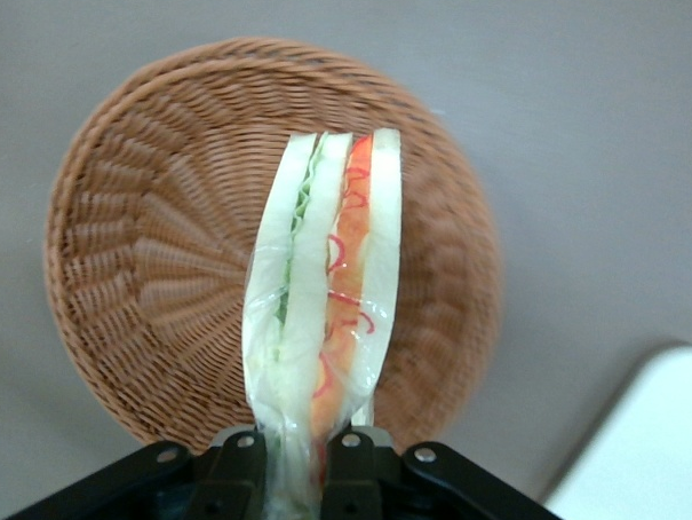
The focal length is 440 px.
Query: What distance separates pixel (29, 388) from the camera (centimeters)? Just the number.
Result: 37.7
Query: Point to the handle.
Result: Handle not found
Query: Find the real distance, not the image one, between pixel (208, 186) and pixel (612, 399). (Unit: centimeters) Just the number.
Result: 32.9
